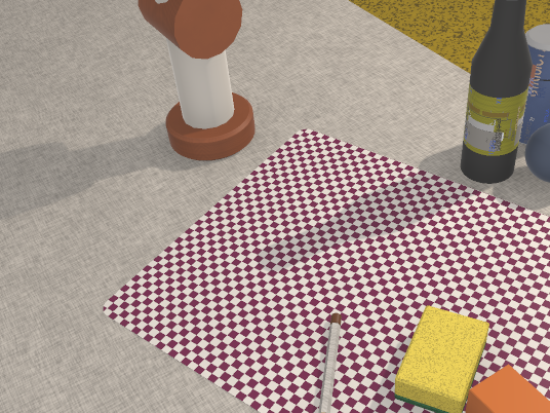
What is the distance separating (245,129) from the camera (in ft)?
3.015

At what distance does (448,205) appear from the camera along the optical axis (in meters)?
0.822

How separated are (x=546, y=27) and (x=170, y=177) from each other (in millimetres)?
462

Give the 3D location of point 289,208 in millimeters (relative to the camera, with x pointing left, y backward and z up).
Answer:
(-17, -843, -2)

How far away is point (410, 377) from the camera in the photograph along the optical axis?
0.624 meters

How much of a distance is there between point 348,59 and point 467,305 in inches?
18.72

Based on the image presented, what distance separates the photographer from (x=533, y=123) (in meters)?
0.861

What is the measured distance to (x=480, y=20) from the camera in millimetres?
2783

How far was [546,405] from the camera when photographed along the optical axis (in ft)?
1.918

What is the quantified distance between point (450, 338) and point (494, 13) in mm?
321

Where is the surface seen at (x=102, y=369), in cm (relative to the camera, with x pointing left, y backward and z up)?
(16.7, -69.6, -15.6)

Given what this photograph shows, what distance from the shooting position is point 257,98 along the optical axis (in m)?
1.017

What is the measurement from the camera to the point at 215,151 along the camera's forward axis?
910mm
